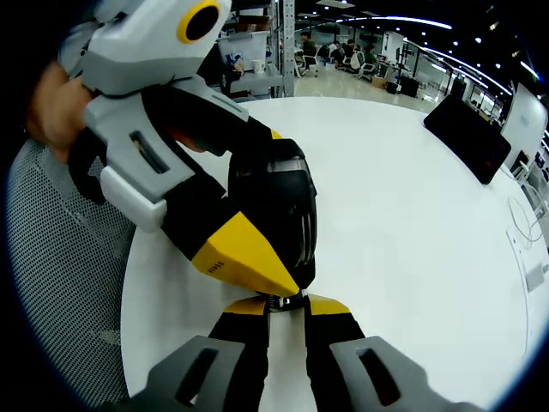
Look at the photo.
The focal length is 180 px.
Is the distance from the camera to pixel (254, 60) greater than the distance to the case at (274, 207)? (Y/N)
Answer: Y
Is the distance from the camera to pixel (304, 264) greater than the distance to pixel (333, 261)? (Y/N)
Answer: N
Is the distance from the camera to pixel (373, 324) greater than the distance to pixel (378, 162)? (Y/N)
Answer: N
How far back from the lens is pixel (143, 263)?
Answer: 13.9 cm
Given 16 cm, is pixel (207, 300) nearer the camera than that? (Y/N)
Answer: Y
In three-dimensional space, how far apart are pixel (207, 300) and the case at (274, 207)?
Answer: 9.9 cm
